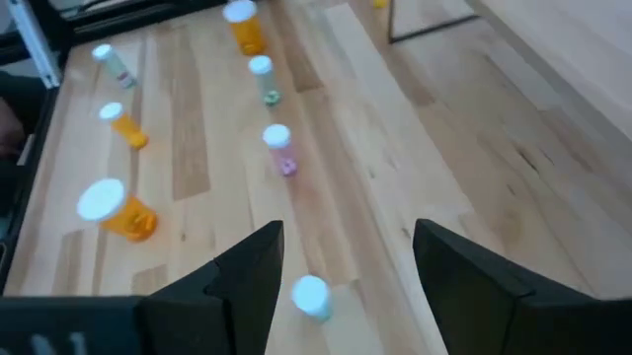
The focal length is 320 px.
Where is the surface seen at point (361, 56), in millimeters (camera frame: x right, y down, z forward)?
(60, -178, 464)

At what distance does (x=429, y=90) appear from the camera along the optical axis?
16.25 inches

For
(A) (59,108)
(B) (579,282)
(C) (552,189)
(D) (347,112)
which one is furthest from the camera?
(A) (59,108)

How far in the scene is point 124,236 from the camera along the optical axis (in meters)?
0.34

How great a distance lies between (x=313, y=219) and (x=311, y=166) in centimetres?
6.8

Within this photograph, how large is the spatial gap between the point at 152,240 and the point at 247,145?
15.3 centimetres

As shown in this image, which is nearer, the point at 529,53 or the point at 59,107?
the point at 529,53

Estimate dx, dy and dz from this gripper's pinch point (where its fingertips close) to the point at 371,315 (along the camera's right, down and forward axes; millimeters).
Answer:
(34, 101, 172)

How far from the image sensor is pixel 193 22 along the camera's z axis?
57.5 centimetres

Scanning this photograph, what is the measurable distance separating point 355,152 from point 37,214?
394 mm

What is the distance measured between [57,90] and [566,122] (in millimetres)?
731

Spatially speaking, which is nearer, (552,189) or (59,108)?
(552,189)

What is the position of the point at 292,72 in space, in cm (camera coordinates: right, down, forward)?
(-4.1, -15.5, 46.5)

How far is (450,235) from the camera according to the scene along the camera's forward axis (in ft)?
0.30

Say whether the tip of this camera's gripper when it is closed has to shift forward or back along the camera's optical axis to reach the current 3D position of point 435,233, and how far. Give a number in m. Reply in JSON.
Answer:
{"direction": "back", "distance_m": 0.017}

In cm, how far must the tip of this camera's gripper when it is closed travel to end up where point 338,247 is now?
21.4

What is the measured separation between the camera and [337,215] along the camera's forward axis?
0.34m

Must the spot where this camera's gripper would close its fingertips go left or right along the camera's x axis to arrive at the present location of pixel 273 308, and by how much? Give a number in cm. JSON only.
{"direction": "left", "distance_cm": 2.4}

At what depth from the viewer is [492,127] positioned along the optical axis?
1.212 ft

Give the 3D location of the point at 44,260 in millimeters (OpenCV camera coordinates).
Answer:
(-306, 90, 352)

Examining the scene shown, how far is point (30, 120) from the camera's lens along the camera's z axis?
1.601ft

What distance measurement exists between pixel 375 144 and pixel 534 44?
18.5 cm

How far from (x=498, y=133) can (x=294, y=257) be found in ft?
0.88

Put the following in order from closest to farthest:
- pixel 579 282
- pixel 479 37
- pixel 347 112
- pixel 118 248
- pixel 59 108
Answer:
pixel 579 282
pixel 118 248
pixel 347 112
pixel 479 37
pixel 59 108

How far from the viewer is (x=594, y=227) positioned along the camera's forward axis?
0.29 m

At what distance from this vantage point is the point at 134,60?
535mm

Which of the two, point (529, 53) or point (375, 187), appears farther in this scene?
point (375, 187)
